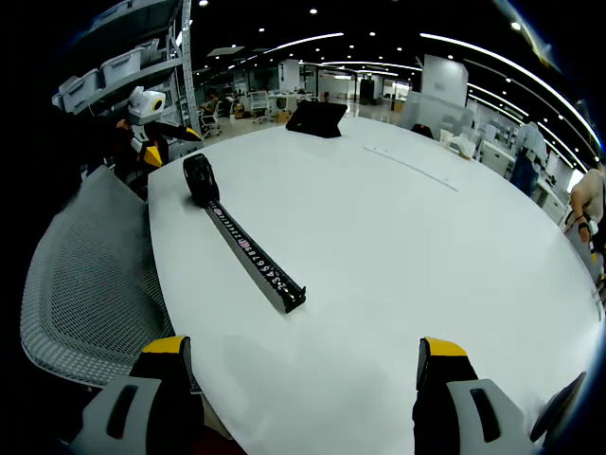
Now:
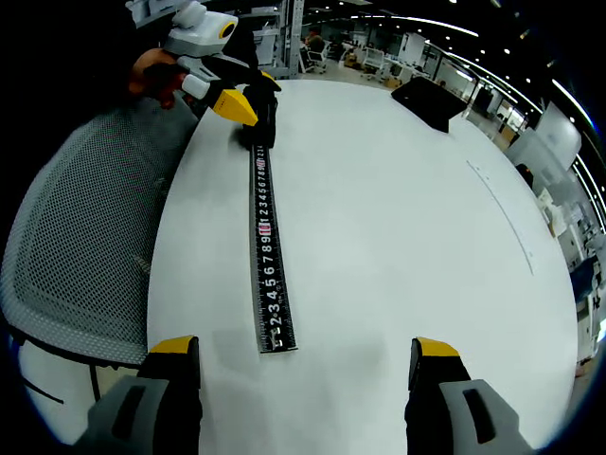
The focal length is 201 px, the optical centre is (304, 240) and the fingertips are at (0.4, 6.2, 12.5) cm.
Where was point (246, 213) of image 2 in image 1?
[224, 242]
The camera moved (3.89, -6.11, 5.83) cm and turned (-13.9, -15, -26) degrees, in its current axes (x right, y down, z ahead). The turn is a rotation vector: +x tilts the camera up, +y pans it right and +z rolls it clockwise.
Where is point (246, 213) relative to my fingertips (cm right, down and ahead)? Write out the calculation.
Match in image 1: (224, 242)
Lens distortion: too large to triangulate
Estimated depth ≈ 19.1 cm
Right of the camera ≈ -5.7 cm
Down from the camera ≈ -2.6 cm
Offset = (right, down, depth) - fingertips = (-5.7, -2.6, 19.1) - (0.4, 6.2, 12.5) = (-6.1, -8.8, 6.6) cm
Between the fingers? no
